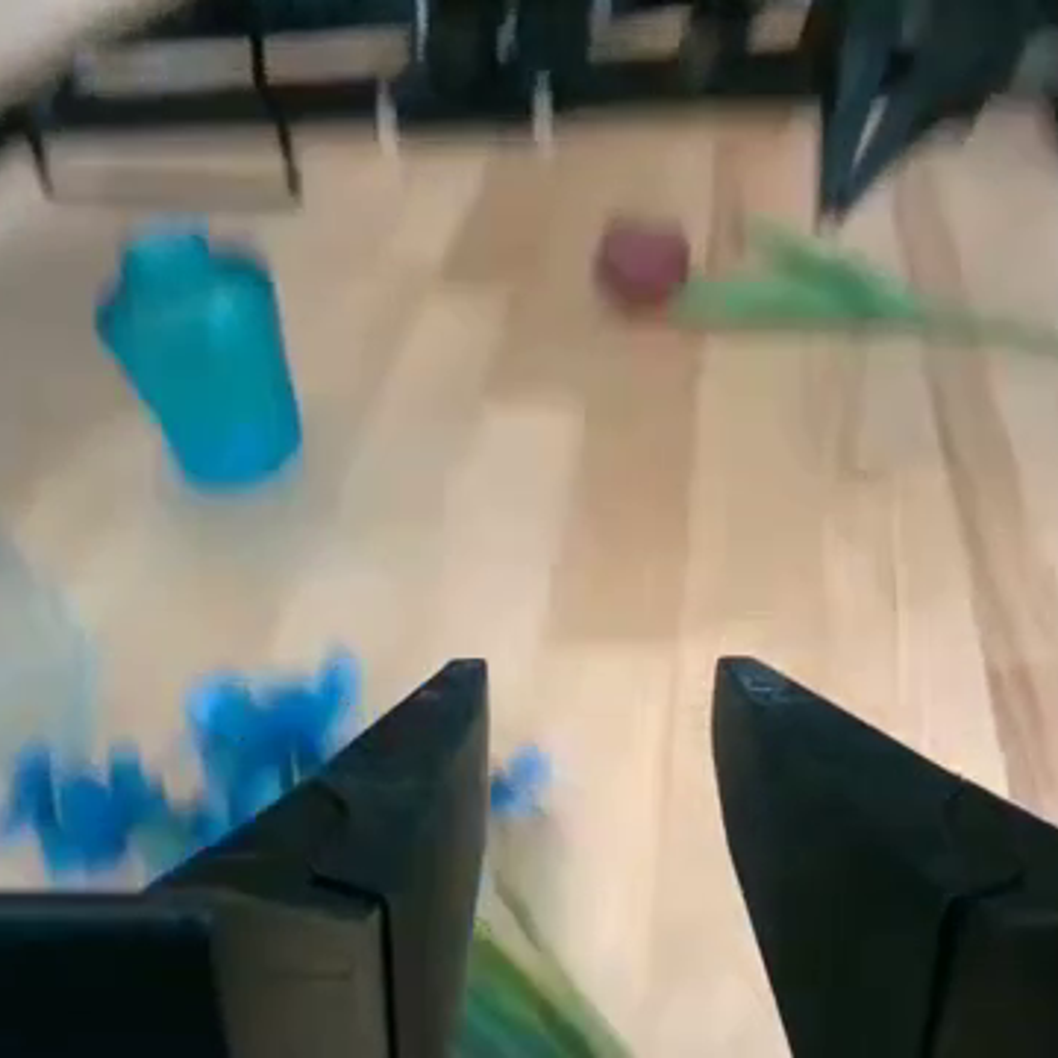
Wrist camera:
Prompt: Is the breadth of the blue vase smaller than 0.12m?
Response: yes

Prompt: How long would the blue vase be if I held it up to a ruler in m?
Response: 0.105m

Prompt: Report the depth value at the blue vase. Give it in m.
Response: 0.353m

